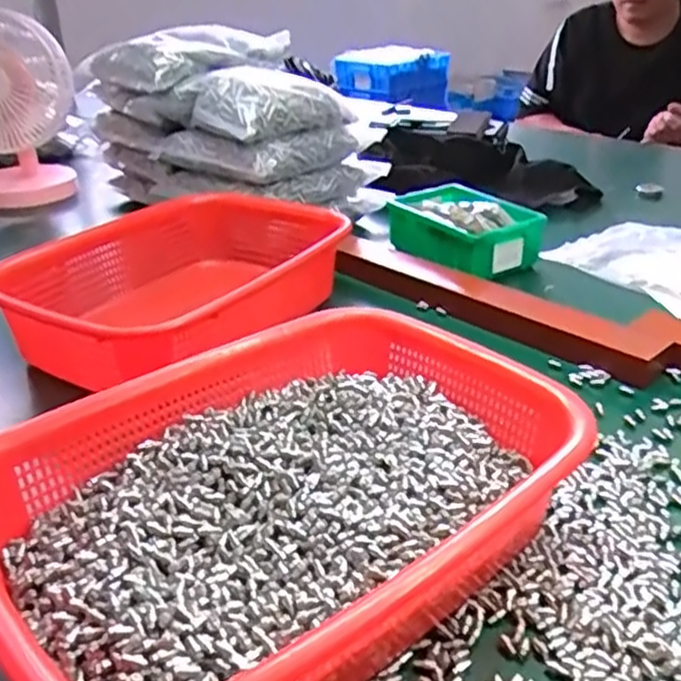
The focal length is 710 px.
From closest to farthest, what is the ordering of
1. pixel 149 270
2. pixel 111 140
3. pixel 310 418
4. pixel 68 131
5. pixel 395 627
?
pixel 395 627
pixel 310 418
pixel 149 270
pixel 111 140
pixel 68 131

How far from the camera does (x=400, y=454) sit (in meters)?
0.38

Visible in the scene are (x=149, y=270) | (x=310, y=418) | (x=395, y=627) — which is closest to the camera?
(x=395, y=627)

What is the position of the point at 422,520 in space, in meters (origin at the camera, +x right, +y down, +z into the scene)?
(0.039, 0.086, 0.340)

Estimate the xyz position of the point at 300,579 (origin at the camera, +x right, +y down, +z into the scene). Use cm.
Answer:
(-1.8, 10.8, 32.0)

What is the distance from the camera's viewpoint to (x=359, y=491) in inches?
14.10

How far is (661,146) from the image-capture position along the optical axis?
5.760ft

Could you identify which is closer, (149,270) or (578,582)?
(578,582)

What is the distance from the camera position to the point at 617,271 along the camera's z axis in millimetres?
681

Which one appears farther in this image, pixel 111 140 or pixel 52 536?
pixel 111 140

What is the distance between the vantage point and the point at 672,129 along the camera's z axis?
168.4 cm

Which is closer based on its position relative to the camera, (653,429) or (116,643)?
(116,643)

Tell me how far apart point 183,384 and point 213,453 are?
0.176ft

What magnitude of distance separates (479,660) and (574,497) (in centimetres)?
12.8

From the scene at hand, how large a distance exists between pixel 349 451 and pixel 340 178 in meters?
0.49

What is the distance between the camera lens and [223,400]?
0.43 metres

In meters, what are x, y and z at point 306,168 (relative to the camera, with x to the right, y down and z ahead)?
(-0.037, -0.188, 0.777)

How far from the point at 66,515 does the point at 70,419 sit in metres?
0.05

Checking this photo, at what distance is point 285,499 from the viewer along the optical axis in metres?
0.36

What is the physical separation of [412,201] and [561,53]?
1.42 meters

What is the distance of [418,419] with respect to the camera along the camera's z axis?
1.328 ft

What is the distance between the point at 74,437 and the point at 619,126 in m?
1.87

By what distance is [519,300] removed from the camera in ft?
2.06
